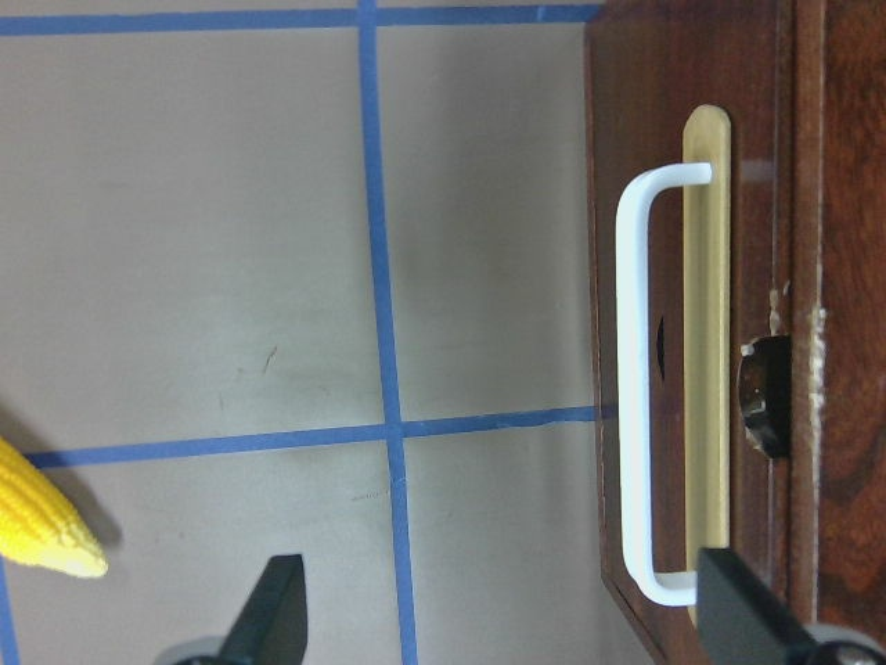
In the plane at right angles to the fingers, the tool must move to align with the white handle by 72 mm to the right and 48 mm down.
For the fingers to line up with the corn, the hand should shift 237 mm to the left.
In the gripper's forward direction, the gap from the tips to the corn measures 186 mm.
